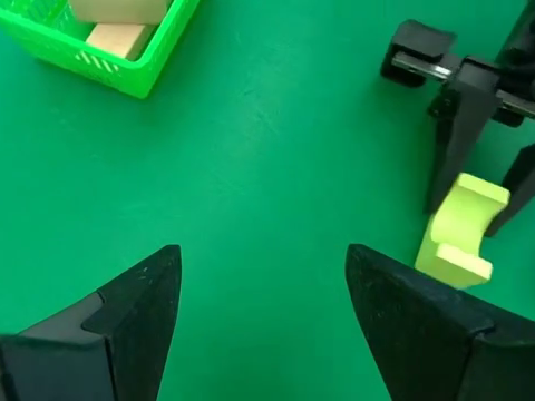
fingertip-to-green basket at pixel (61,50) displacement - left: 11cm / up: 7cm / forward: 14cm
